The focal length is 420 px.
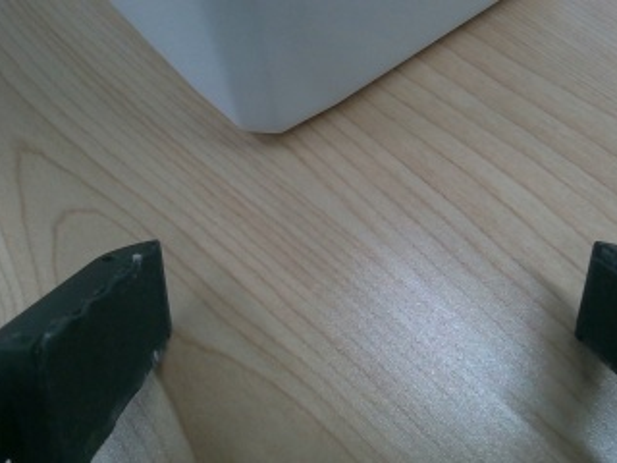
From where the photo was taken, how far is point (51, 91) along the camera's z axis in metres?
0.137

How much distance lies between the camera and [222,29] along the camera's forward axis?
0.077 meters

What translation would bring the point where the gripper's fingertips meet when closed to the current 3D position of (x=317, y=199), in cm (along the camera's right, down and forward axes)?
(-1.3, -1.5, 0.2)

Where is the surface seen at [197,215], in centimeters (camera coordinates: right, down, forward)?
(-2.9, -0.4, 11.4)

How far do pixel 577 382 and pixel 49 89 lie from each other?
16.9 centimetres

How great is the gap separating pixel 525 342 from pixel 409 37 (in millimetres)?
81

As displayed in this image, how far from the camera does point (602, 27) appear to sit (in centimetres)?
13.7

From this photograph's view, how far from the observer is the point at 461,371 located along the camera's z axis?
9.2 centimetres

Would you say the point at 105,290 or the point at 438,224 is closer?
the point at 105,290

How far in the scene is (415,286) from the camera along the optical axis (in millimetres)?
101

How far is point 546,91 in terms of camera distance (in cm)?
12.6

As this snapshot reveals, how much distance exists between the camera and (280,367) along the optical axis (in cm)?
9.5

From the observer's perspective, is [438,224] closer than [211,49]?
No

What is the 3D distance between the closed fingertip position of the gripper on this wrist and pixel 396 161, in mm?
28

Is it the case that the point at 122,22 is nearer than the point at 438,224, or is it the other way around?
the point at 438,224

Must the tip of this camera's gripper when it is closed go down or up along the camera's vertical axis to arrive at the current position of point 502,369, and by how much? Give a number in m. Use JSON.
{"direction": "down", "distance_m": 0.025}

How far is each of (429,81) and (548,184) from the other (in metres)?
0.048

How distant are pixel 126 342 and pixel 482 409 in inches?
2.86

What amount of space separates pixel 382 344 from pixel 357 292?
0.014m

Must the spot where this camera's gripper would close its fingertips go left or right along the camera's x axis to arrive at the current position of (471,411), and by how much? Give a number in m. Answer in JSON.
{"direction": "right", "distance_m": 0.019}

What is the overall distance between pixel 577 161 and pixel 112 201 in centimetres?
13.0

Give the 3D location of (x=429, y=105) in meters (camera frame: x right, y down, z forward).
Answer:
(0.037, -0.039, 0.126)

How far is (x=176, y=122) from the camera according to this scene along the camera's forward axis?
128mm

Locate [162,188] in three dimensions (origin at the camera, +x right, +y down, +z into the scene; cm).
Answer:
(-4.0, -1.2, 11.8)

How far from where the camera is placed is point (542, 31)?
0.450 ft

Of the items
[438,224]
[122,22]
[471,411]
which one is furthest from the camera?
[122,22]

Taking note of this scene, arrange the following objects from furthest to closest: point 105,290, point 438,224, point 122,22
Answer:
point 122,22 > point 438,224 > point 105,290
